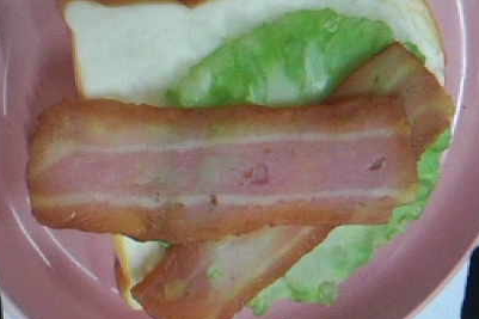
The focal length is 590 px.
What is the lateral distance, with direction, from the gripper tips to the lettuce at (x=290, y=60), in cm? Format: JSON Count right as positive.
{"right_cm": 2.0}

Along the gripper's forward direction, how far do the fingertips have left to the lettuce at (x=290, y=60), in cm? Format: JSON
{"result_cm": 8.4}

